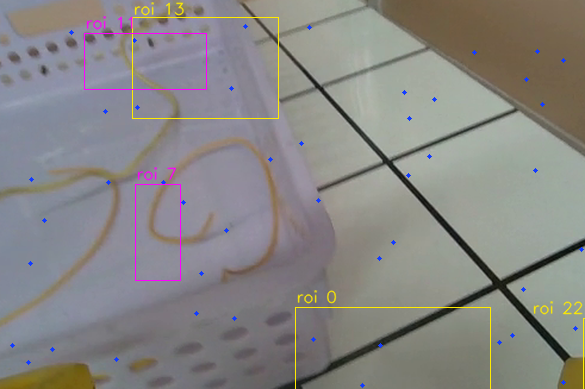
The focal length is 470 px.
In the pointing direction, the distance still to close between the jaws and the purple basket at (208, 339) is 4.7 centimeters.
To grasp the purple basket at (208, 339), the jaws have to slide left.
